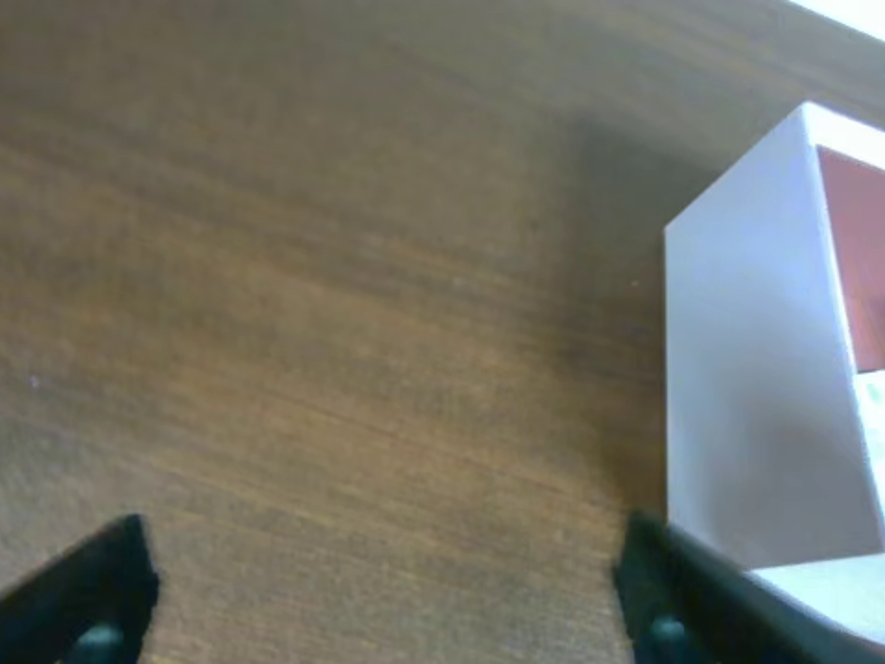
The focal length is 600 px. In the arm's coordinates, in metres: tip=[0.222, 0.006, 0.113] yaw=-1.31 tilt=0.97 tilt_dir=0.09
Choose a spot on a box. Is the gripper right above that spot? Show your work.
Box: pixel (821, 251)
Spot straight below the gripper: (295, 602)
Gap right in the image ≈ 0.171 m
Gap up in the image ≈ 0.115 m
Image right, in the arm's axes = (cos(yaw), sin(yaw)) = (cos(-1.31), sin(-1.31)) = (0.258, -0.966)
Image up, in the arm's axes = (-sin(yaw), cos(yaw)) = (0.966, 0.258)
Move = gap right · image right + gap up · image up = 0.171 · (0.258, -0.966) + 0.115 · (0.966, 0.258) = (0.155, -0.136) m
Target = tip + move = (0.222, 0.006) + (0.155, -0.136) = (0.377, -0.130) m
Distance to move = √(0.155² + (-0.136)²) = 0.206 m
Lined up (within 0.02 m)? 0.206 ≥ 0.02, so no
